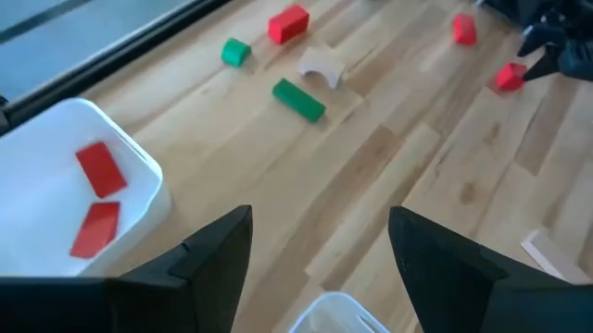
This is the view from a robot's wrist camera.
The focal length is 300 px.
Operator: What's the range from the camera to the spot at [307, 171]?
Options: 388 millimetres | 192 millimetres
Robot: 388 millimetres
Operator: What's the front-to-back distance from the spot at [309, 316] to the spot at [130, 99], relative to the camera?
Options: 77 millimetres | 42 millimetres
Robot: 77 millimetres
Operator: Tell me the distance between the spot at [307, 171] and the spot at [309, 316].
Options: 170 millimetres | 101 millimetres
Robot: 170 millimetres
